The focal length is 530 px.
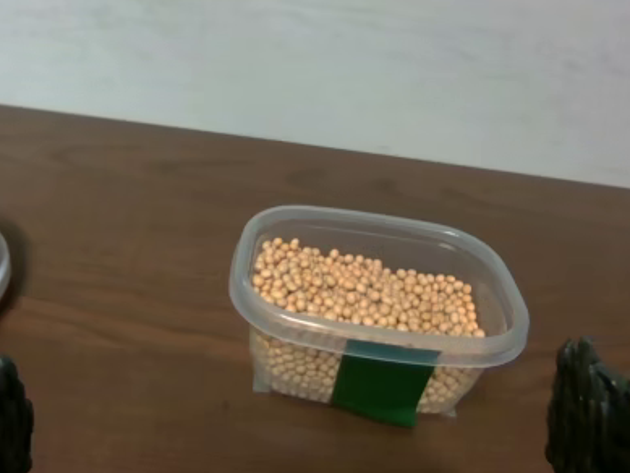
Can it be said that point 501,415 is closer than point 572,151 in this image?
Yes

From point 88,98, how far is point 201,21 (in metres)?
0.161

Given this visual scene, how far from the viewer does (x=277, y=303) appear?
0.280 meters

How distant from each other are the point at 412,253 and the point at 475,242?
40 mm

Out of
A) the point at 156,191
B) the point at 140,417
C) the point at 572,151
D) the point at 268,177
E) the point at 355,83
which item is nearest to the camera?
the point at 140,417

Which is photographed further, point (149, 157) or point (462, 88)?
point (462, 88)

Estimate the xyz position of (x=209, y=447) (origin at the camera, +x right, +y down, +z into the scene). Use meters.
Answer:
(-0.054, 0.109, 0.269)

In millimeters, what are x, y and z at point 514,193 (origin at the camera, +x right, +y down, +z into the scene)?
(214, -47, 583)

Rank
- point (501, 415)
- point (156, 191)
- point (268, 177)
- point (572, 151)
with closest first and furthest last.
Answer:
point (501, 415) → point (156, 191) → point (268, 177) → point (572, 151)

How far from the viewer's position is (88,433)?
0.868 ft

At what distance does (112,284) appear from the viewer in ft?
1.182

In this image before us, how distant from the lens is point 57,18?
53.5cm

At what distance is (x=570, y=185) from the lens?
623 millimetres

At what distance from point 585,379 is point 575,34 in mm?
569

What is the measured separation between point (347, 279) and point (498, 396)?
4.61 inches

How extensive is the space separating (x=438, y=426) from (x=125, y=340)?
0.192 meters

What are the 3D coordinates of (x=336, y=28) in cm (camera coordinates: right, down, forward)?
(2.2, -21.8, 54.7)

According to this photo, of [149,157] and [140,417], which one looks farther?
[149,157]

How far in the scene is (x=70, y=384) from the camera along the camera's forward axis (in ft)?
0.941

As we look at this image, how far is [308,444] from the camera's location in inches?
11.06

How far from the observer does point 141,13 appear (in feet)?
1.753

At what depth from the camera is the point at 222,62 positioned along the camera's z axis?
564 mm

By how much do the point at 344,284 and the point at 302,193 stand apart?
0.217 m
